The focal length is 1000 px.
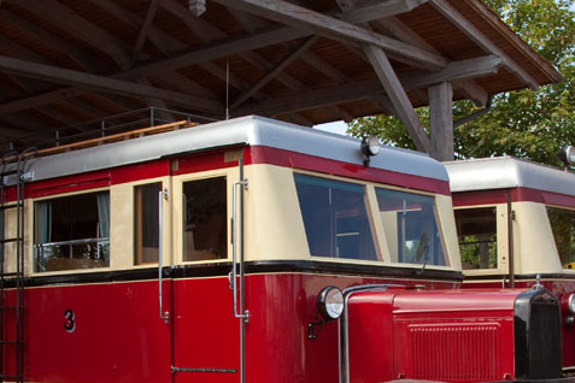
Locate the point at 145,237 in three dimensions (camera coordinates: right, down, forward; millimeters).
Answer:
(-1272, 416, 8910)

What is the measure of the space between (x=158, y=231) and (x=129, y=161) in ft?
2.41

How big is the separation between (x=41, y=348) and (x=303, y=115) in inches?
339

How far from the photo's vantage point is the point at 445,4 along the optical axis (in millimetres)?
13608

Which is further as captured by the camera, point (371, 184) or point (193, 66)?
point (193, 66)

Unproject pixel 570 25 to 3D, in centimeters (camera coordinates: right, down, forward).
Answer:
(610, -355, 2202)

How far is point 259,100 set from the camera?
1664cm

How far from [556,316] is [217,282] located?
2.73 meters

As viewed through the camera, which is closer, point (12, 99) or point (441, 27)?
point (441, 27)

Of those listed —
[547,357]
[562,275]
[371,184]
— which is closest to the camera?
[547,357]

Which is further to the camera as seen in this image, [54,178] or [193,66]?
[193,66]

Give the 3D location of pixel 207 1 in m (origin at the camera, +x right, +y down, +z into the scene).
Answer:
(-1.10, -2.60, 14.00)

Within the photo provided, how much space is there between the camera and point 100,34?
602 inches

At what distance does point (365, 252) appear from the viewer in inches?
343

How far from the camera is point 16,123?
18497 mm

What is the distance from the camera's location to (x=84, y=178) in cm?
950

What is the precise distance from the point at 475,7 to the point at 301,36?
7.82ft

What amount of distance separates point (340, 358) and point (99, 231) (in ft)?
8.80

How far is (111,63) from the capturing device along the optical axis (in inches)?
636

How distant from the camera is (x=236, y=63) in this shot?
16.3 metres

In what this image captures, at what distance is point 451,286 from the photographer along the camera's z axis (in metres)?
9.47

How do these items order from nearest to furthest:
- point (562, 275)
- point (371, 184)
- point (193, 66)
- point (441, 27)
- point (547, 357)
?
point (547, 357) → point (371, 184) → point (562, 275) → point (441, 27) → point (193, 66)

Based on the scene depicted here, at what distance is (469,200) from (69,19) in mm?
6836
